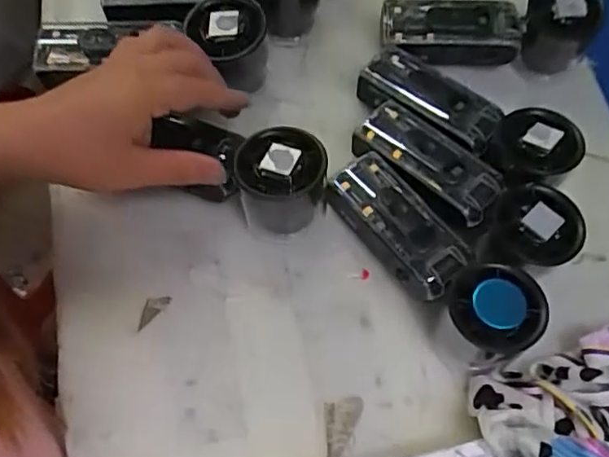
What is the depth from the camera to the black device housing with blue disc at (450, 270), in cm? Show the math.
Edges: (336, 174), (536, 343)
Actual size across the line of sight: about 17.4 cm
Size in pixels = sqrt((536 - 336)^2 + (343 - 174)^2) = 262 px
Focal length: about 580 px
Distance = focal length * actual size / size in pixels = 580 * 17.4 / 262 = 38.5 cm
